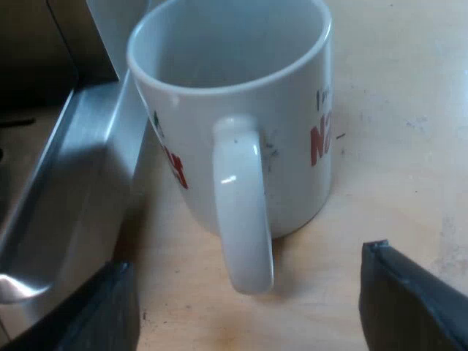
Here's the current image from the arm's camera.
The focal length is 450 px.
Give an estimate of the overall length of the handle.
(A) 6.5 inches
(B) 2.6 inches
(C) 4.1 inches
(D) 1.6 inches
B
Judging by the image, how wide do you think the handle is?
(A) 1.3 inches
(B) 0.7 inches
B
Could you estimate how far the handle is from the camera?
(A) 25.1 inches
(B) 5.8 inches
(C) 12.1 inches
B
